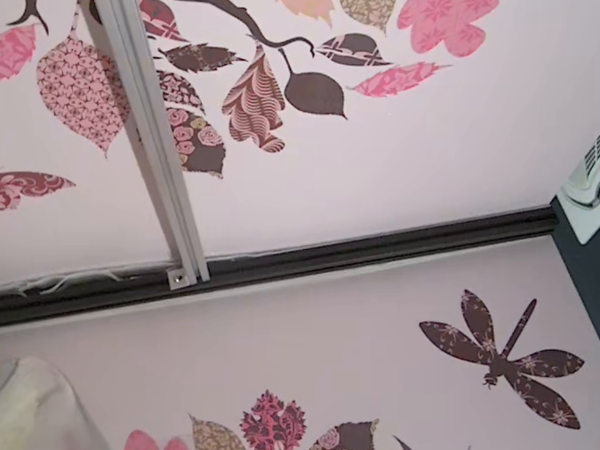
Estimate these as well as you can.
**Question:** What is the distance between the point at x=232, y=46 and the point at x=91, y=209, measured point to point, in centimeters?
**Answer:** around 30.3 cm

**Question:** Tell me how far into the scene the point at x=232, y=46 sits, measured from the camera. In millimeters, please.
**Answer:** around 547 mm

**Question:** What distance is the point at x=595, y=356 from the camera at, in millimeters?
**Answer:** around 871 mm

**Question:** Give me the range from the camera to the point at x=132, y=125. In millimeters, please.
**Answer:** around 610 mm

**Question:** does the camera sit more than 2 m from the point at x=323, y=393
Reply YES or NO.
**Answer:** NO

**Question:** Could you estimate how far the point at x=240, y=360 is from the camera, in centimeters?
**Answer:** around 84.9 cm

